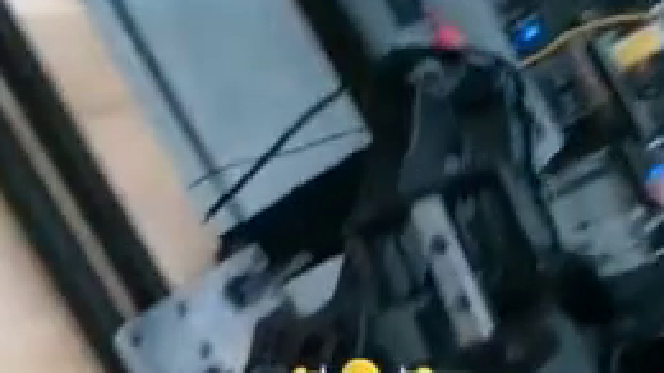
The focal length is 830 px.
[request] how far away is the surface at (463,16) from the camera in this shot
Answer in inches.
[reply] roughly 39.2 in
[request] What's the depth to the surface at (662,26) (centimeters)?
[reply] roughly 341.0 cm
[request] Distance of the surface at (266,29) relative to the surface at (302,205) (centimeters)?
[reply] roughly 247.8 cm
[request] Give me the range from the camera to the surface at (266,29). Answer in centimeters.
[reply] roughly 309.1 cm
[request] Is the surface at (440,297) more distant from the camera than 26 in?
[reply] no
